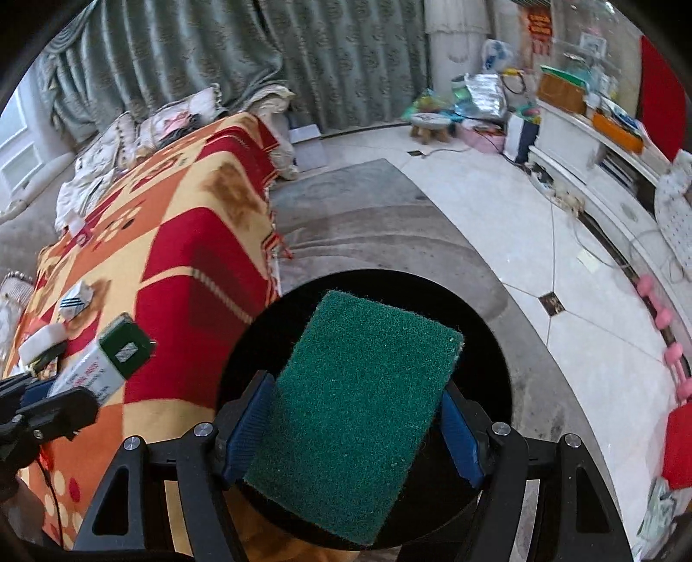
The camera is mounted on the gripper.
Input: Relative to the camera, is pixel (399, 411) farther off than pixel (175, 214)? Write 1 for yes and 0 for no.
Output: 0
Input: Relative to the camera, is pixel (296, 166) farther off than pixel (328, 363)? Write 1 for yes and 0 for no.
Output: 1
Input: Relative to the camera, is pixel (318, 84) farther off than pixel (422, 387)? Write 1 for yes and 0 for no.
Output: 1
Input: How far away from the viewer does pixel (302, 172) sit? Measure in centimeters. Leave out the unit.
Output: 106.6
Input: Kindly provide the distance between pixel (422, 387) and pixel (399, 411). Measure in centimeters. Leave out the unit.
Output: 1.3
